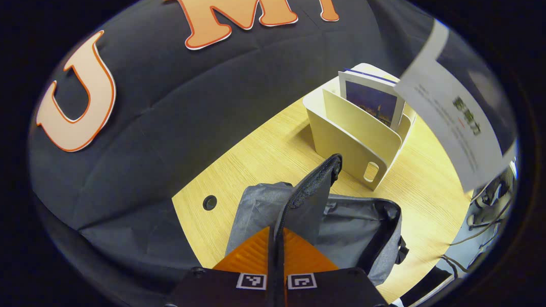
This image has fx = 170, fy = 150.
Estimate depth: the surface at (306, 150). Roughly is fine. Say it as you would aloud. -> Five hundred two millimetres
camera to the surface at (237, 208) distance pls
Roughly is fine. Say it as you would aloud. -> Four hundred six millimetres
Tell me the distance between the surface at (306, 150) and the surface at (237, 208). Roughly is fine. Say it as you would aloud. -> Two hundred eighty-three millimetres
